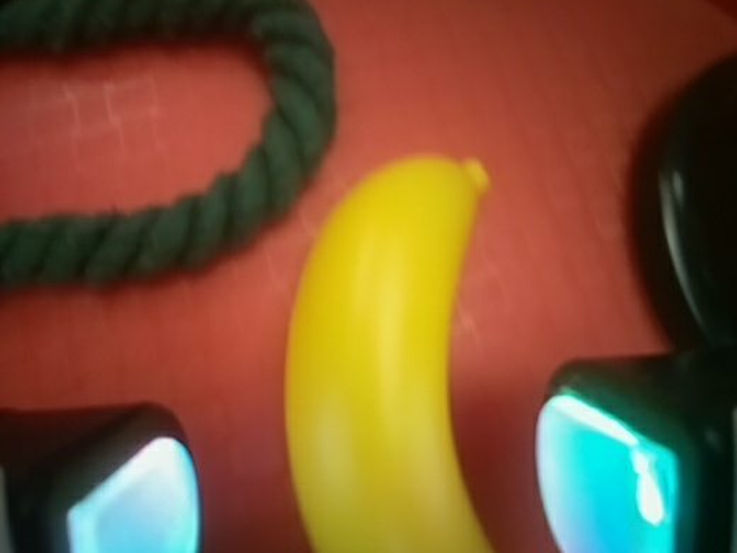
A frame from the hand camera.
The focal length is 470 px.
- Depth to the spot at pixel (522, 180), please.
[1] 6.9 cm [2] 9.7 cm
- 2
- I need to know if the spot at pixel (213, 129) is closer than 20 cm to the camera.
[1] Yes [2] No
- 1
- Can you tell how far the spot at pixel (448, 227) is from the camera?
[1] 7.1 cm [2] 15.9 cm [3] 10.6 cm
- 1
- Of the spot at pixel (659, 206) and the spot at pixel (440, 532), which sits deeper in the scene?
[1] the spot at pixel (440, 532) [2] the spot at pixel (659, 206)
- 2
- Tell me how far into the scene the spot at pixel (262, 111) sits, measured from the camera.
[1] 3.2 cm [2] 9.2 cm [3] 5.5 cm
- 2
- Measure how far the spot at pixel (518, 499) and the spot at pixel (262, 111) are from each other.
[1] 17.4 cm [2] 8.9 cm
- 2
- What's the distance to the spot at pixel (518, 499) from the camera position?
[1] 17.5 cm [2] 4.2 cm [3] 8.5 cm
- 3
- How far is the spot at pixel (659, 206) to the spot at pixel (522, 180)?
[1] 2.8 cm [2] 1.7 cm
- 1
